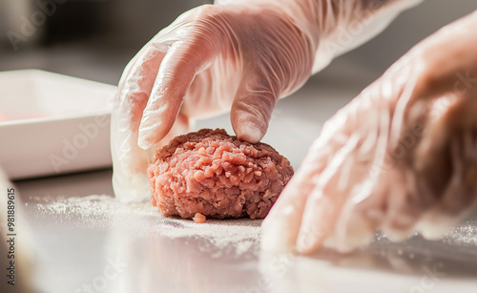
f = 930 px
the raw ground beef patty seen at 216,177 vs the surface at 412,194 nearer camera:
The surface at 412,194.
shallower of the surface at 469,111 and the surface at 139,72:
The surface at 469,111.
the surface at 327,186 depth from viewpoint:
19.5 in.
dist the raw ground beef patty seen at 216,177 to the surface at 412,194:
5.3 in.
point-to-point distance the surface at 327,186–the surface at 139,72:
7.5 in.
